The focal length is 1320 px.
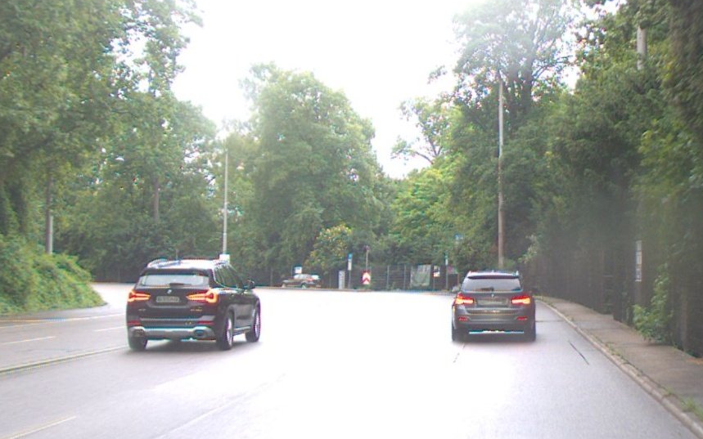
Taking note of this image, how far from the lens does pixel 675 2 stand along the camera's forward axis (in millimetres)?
12980

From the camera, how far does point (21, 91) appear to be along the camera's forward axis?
5409 cm

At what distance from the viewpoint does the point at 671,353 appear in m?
20.9

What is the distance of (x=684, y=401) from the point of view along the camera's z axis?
13426 mm

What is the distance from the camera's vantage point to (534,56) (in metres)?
76.3

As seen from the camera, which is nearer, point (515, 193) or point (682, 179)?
point (682, 179)

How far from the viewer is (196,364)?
836 inches

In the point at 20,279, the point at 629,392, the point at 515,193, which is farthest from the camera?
the point at 515,193

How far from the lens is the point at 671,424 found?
12416 millimetres

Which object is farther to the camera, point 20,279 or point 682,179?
point 20,279

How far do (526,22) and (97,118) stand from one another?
29357 mm

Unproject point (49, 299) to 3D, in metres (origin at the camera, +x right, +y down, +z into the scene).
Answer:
(-12.48, 3.22, 57.51)

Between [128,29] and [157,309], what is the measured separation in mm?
38701

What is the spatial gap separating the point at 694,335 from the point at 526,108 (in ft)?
195

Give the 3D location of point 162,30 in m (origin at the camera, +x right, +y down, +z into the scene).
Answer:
(-8.18, -7.89, 60.00)

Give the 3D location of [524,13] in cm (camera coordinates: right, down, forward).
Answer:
(992, -1135, 7599)

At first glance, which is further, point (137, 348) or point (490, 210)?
point (490, 210)

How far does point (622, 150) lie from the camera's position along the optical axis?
101 feet

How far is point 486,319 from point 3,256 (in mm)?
31529

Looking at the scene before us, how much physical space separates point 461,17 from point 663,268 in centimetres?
5553

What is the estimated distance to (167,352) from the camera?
24.4m

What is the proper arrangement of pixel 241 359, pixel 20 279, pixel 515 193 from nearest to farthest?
pixel 241 359, pixel 20 279, pixel 515 193

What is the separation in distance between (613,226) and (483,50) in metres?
43.8
